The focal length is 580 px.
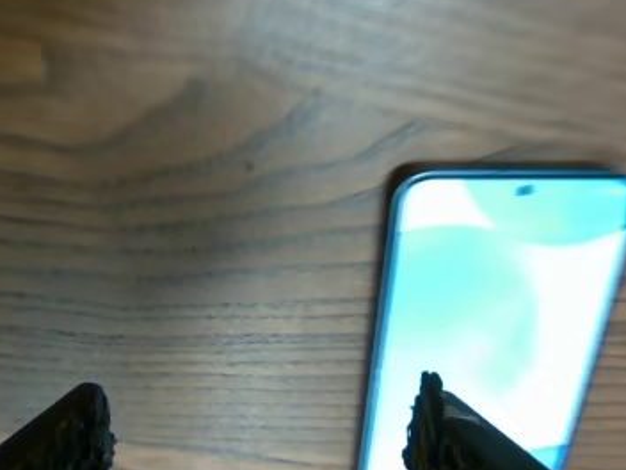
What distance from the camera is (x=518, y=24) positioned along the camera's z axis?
6.18 inches

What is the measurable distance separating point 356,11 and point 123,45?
6.0 centimetres

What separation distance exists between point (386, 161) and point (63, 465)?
11.7 centimetres

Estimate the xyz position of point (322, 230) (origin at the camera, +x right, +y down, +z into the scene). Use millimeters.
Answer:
(2, -1, 171)

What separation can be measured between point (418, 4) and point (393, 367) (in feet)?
0.35

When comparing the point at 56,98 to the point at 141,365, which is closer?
the point at 56,98

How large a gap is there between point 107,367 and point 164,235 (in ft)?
0.16

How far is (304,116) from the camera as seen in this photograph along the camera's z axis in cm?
15.6

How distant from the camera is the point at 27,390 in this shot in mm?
175

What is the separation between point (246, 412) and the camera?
0.19 meters

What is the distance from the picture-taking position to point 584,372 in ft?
0.66

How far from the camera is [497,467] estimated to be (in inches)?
2.76

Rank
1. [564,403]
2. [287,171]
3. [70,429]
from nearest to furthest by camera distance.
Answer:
[70,429], [287,171], [564,403]

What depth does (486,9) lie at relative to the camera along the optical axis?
154mm

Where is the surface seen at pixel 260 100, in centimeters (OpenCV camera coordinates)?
(-1.4, -3.6, 15.2)

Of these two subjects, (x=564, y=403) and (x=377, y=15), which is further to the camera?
(x=564, y=403)

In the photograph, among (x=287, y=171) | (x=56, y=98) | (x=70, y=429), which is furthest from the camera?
(x=287, y=171)

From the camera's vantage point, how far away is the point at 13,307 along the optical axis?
6.39 inches

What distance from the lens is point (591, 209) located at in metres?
0.17

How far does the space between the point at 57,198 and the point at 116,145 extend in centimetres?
2.2

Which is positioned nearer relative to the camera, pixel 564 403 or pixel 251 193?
pixel 251 193

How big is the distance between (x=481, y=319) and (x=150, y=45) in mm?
126

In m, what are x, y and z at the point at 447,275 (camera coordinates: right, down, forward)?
(0.039, 0.012, 0.175)
